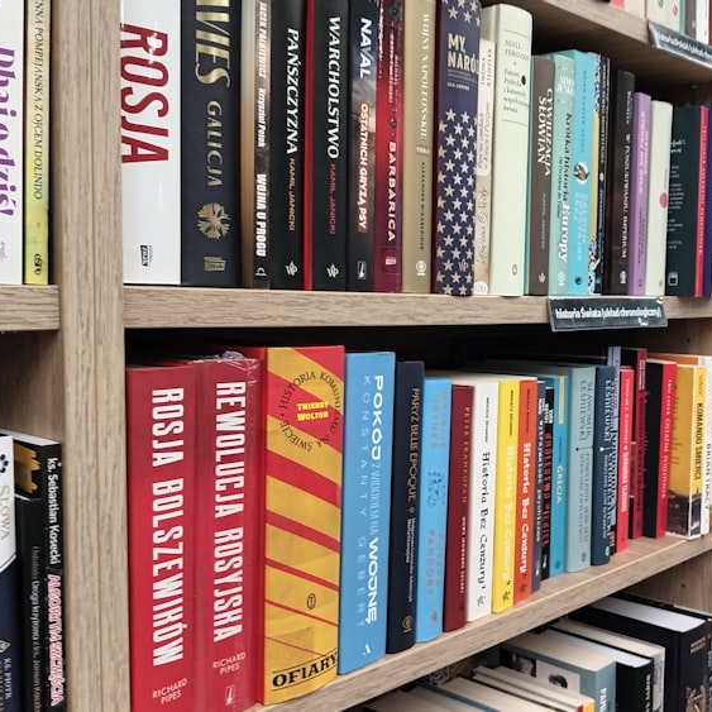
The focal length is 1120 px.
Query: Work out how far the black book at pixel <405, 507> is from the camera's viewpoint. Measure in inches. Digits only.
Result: 35.2
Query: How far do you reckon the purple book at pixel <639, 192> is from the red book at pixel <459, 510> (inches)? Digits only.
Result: 15.0
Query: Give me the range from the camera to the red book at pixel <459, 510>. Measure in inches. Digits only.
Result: 37.2
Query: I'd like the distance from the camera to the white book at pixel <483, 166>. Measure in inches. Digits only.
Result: 37.4
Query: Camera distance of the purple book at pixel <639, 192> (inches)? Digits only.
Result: 44.0
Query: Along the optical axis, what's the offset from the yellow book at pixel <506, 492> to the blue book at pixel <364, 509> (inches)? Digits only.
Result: -5.1
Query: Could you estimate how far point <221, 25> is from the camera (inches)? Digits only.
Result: 29.7
